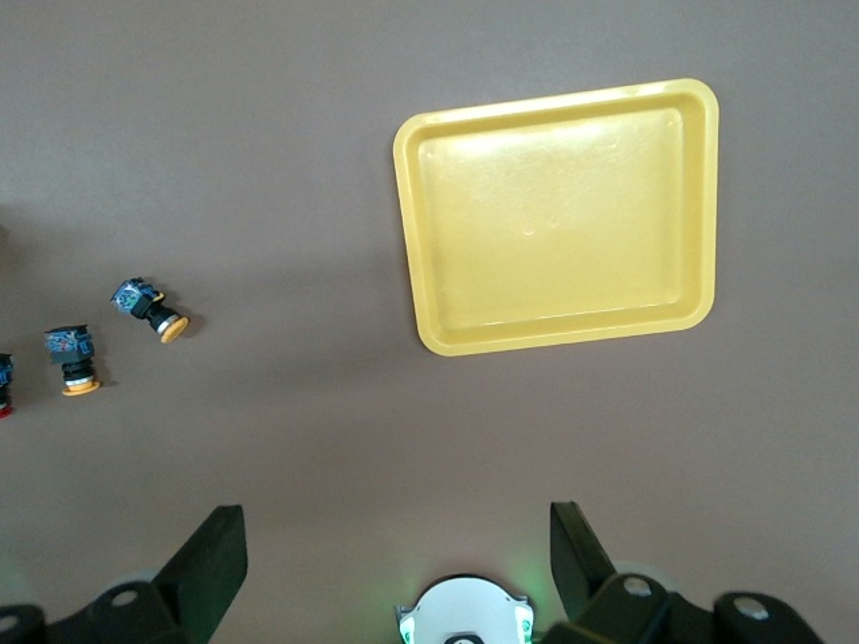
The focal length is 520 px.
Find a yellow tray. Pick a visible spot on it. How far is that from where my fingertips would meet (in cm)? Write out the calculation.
Where the fingertips would meet: pixel (398, 513), depth ≈ 16.4 cm
Yellow tray: pixel (559, 213), depth ≈ 57.6 cm
Ahead = object depth - fingertip depth = 57.6 - 16.4 = 41.2 cm
Right of the fingertips ≈ 15.1 cm
Down from the fingertips ≈ -18.2 cm
Straight-line distance = sqrt(ahead^2 + right^2 + down^2) = sqrt(41.2^2 + 15.1^2 + (-18.2)^2) = 47.5 cm
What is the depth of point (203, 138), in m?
0.56
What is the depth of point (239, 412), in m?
0.65
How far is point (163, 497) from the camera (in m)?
0.69
